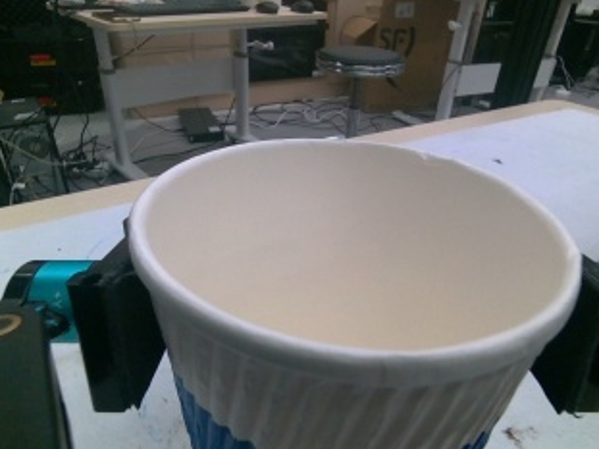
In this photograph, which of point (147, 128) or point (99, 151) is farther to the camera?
point (147, 128)

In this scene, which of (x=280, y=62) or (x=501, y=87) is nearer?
(x=501, y=87)

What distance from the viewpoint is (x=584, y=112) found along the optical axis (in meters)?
0.55

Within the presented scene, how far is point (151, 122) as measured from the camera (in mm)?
2321

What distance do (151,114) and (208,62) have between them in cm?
70.9

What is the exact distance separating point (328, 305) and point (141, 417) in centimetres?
10.1

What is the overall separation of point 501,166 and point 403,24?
7.600 ft

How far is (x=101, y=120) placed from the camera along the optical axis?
2.38 meters

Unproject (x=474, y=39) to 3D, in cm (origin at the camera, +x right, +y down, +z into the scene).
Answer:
(85.6, -90.4, 204.5)

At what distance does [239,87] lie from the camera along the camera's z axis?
1866 mm

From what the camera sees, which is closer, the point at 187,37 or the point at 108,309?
the point at 108,309

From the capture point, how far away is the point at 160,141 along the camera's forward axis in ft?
6.90

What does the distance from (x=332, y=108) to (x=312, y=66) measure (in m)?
0.33

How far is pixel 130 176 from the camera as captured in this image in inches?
66.12

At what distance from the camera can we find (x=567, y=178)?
363 mm

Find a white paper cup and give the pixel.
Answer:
[349,276]

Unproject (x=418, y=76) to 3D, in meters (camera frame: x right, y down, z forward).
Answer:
(0.730, -0.908, 2.566)

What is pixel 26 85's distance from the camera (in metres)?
2.32
